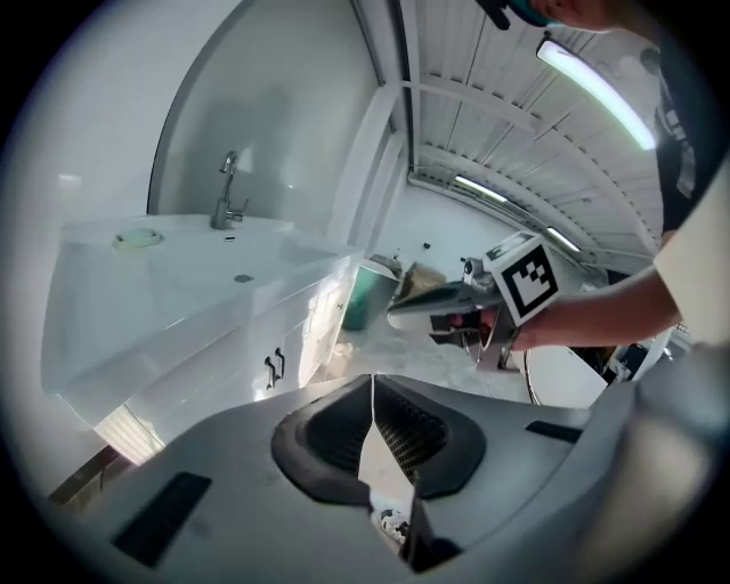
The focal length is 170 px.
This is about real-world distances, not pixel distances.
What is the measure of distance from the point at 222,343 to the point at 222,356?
25mm

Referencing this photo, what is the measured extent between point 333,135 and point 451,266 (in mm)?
4247

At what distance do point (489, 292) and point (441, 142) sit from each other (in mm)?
3625

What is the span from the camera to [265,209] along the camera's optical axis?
0.826 m

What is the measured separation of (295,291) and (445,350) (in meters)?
1.827

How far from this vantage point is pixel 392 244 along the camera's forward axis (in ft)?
15.045

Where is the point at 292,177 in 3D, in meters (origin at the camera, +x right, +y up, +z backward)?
(-0.462, 0.712, -0.902)

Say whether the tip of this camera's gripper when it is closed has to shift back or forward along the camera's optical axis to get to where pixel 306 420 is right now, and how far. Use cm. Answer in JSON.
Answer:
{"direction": "back", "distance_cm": 5.3}

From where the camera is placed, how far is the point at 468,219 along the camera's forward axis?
12.931ft

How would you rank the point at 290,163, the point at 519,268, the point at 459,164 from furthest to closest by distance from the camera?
the point at 459,164 > the point at 290,163 > the point at 519,268

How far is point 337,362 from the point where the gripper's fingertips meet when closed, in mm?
1137

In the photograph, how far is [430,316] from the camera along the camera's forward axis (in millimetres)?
181

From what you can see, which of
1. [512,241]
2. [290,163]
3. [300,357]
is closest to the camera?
[512,241]

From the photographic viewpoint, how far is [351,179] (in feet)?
5.029

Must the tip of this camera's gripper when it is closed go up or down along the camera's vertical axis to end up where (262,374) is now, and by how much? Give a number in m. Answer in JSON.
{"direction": "down", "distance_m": 0.142}

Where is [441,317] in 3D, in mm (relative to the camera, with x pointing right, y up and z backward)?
(81, -28, -177)

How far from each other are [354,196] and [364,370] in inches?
62.74

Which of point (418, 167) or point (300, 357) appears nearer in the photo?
point (300, 357)

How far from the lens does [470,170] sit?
105.06 inches

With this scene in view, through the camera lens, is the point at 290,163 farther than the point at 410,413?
Yes

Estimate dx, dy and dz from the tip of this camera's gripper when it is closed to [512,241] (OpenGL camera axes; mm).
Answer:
(149, 109, -40)

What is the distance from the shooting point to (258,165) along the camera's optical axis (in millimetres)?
642

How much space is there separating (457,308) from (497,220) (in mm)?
5266

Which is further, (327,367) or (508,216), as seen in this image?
(508,216)

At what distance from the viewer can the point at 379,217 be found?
10.818ft

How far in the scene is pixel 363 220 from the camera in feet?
8.415

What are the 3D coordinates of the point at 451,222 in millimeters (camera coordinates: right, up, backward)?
(2195, 1816, -4080)
